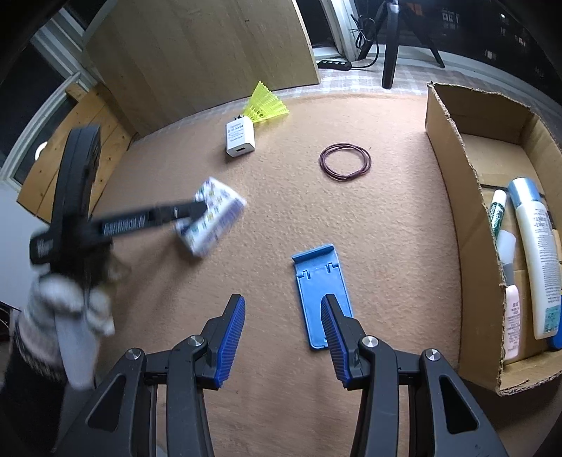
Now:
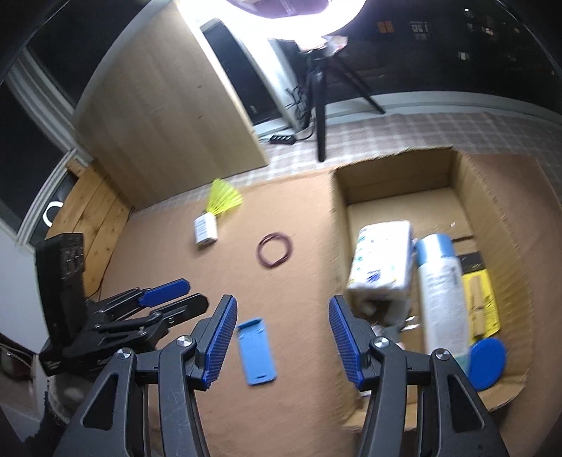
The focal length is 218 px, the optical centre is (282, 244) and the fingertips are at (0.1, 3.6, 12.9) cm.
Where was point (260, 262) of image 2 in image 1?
[325, 174]
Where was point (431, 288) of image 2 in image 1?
[535, 227]
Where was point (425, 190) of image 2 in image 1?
[501, 140]
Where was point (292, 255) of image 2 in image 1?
[370, 170]
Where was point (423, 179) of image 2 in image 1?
[501, 127]
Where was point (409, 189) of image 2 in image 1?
[485, 133]
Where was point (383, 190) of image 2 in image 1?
[467, 124]
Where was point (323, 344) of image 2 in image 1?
[426, 286]
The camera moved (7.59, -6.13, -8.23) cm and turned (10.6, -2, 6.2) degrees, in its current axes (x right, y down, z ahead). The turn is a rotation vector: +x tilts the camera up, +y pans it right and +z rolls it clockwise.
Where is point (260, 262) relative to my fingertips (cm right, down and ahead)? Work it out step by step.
In image 1: (325, 174)
Lens distortion: small
Corrected for the turn = (325, 174) rotated by (-10.6, 2, -6.2) degrees = (326, 212)
Disparity in x = 326 - 260 = 66 px
Pixels from centre = 326 - 282 = 44 px
Depth = (focal length × move right - pixels from centre × move ahead) / disparity = (218 × 7.59 - 44 × (-8.23)) / 66 = (1654.62 - (-362.12)) / 66 = 2016.74 / 66 = 30.6 cm
Right of the camera = (x - centre x) × depth / focal length = (260 - 282) × 30.6 / 218 = -3.1 cm
Down from the camera = (y - centre y) × depth / focal length = (262 - 244) × 30.6 / 218 = 2.5 cm
From the fingertips = (right, down, depth) - fingertips = (-3.1, 2.5, 30.6) - (0.1, 3.6, 12.9) = (-3.2, -1.1, 17.7) cm
Between the fingers? no
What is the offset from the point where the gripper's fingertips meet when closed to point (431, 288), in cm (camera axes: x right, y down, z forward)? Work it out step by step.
In image 1: (535, 227)
Lens distortion: too large to triangulate
Depth by eye ≈ 15.9 cm
Right of the camera ≈ 13.3 cm
Down from the camera ≈ 3.9 cm
From the fingertips = (right, down, depth) - fingertips = (13.3, 3.9, 15.9) - (0.1, 3.6, 12.9) = (13.2, 0.3, 3.0) cm
Between the fingers? no
